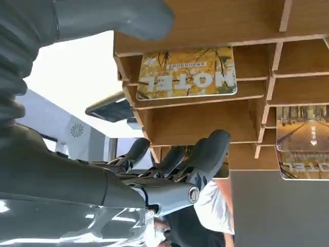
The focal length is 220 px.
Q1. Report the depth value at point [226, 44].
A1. About 130 millimeters.

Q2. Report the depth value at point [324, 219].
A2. About 294 millimeters.

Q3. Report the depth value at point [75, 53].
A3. About 293 millimeters.

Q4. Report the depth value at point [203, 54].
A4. About 132 millimeters.

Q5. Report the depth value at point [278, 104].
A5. About 159 millimeters.

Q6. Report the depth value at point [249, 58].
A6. About 158 millimeters.

